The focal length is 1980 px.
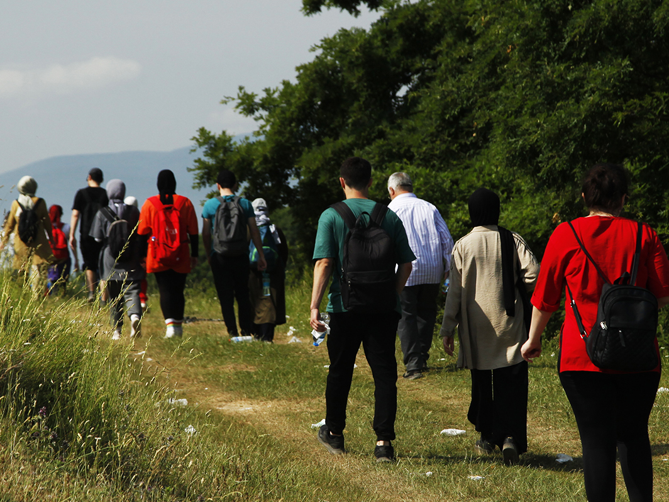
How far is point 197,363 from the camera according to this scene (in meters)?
23.9

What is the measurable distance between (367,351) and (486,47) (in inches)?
740

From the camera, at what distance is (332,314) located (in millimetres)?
14483

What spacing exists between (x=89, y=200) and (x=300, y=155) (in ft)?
69.2

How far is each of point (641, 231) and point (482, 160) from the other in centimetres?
2608

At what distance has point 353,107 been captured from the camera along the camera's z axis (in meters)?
49.5

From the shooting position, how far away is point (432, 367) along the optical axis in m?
23.4

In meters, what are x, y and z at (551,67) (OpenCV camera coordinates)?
(2.78, -2.35, 25.38)

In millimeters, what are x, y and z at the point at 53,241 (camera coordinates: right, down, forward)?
(-4043, -140, 28535)

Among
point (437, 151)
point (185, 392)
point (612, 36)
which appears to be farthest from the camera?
point (437, 151)

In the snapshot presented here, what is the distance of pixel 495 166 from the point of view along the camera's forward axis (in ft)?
113

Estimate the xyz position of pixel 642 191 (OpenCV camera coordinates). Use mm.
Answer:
(3805, -733, 24388)

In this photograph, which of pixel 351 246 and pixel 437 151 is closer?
pixel 351 246

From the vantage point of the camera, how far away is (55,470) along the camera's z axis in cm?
984

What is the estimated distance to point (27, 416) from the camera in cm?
1156

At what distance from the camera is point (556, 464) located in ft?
48.8

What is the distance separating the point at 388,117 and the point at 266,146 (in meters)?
4.12

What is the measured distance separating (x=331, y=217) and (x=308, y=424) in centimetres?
365

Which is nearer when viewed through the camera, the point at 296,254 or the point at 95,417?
the point at 95,417

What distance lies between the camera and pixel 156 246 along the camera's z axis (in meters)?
25.5

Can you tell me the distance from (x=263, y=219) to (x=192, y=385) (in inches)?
286

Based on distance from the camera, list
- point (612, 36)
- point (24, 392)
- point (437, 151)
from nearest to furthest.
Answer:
point (24, 392), point (612, 36), point (437, 151)

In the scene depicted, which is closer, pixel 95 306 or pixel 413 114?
pixel 95 306
